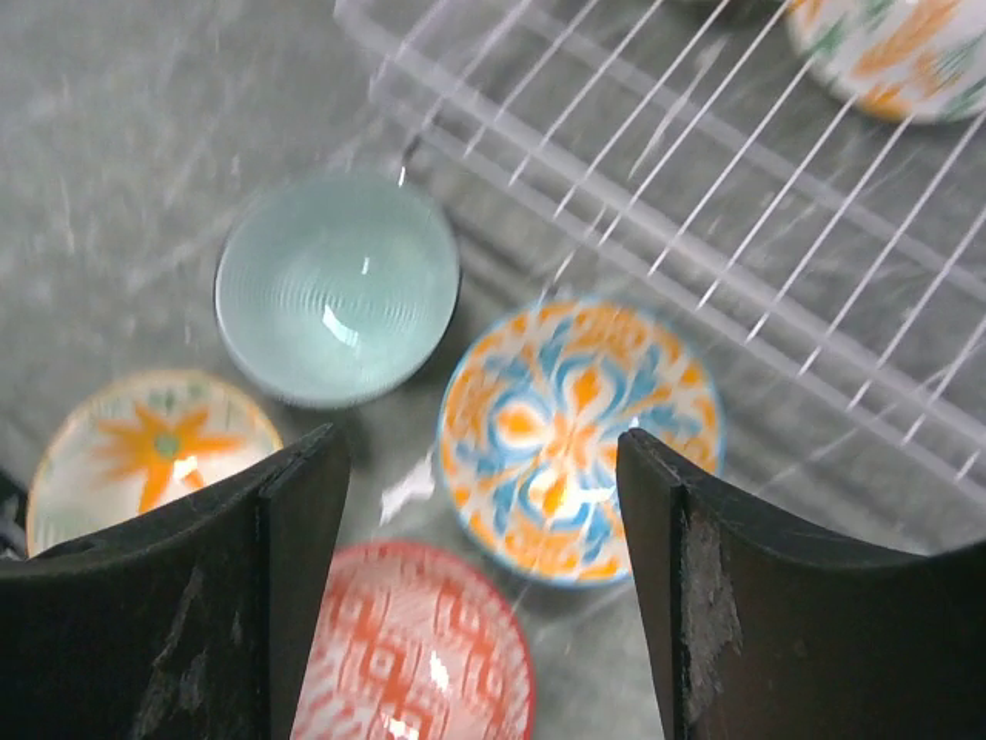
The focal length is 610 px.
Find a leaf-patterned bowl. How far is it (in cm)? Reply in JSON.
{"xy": [543, 396], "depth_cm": 30.5}
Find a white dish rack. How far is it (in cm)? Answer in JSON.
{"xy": [809, 227], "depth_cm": 32.2}
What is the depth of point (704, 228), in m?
0.33
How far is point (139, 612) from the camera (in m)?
0.07
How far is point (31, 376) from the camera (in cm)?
33.6
